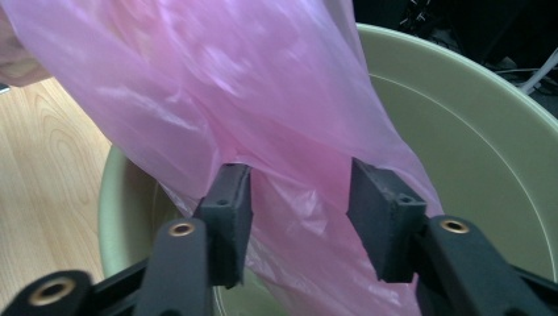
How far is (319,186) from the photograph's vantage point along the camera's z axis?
101mm

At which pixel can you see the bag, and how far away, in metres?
(230, 86), 0.091 metres

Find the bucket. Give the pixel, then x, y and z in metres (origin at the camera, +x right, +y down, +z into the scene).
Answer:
(462, 111), at (0.117, -0.030, 0.180)

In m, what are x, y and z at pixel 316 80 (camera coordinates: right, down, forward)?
(0.012, -0.024, 0.088)

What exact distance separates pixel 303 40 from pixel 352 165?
0.042m

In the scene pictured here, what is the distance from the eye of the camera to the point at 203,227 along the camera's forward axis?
0.065 meters

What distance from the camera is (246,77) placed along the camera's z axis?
9.0 centimetres

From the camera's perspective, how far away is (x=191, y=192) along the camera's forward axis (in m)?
0.101

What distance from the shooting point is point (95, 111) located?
92 millimetres

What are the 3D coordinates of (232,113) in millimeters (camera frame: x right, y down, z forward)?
(-15, -15, 94)

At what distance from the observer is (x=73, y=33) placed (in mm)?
89

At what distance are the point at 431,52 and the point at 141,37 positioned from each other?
0.165m

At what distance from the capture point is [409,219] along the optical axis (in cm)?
6.9

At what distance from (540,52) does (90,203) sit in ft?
6.773

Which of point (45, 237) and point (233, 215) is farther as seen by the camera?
point (45, 237)

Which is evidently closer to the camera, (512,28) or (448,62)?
(448,62)

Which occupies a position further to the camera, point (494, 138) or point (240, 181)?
point (494, 138)

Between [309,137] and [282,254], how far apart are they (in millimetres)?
51

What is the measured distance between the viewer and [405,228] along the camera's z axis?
69mm
